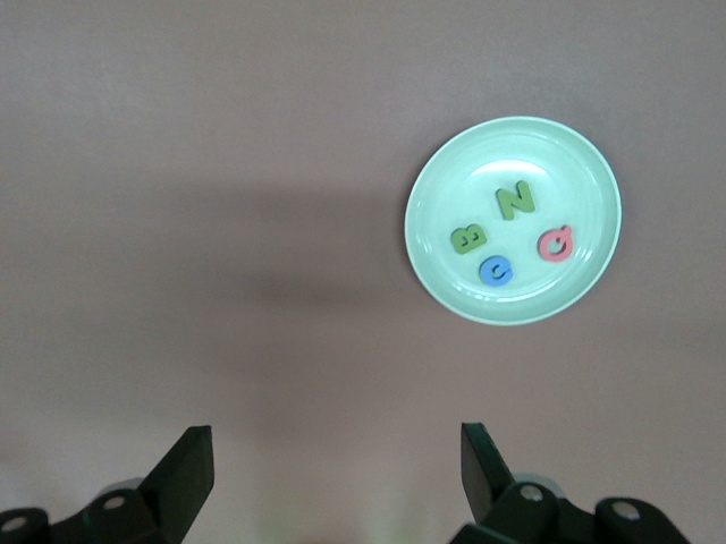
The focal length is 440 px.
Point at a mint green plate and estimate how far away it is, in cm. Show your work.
Location: (513, 212)
Opposite edges: (405, 221), (619, 221)
Apparent span = 619 − 405 = 214 px
True span ≈ 19.7 cm
Depth = focal length × true span / apparent span = 440 × 19.7 / 214 = 40.5 cm
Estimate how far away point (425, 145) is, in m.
0.424
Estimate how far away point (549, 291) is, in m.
0.439
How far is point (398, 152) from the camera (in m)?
0.428
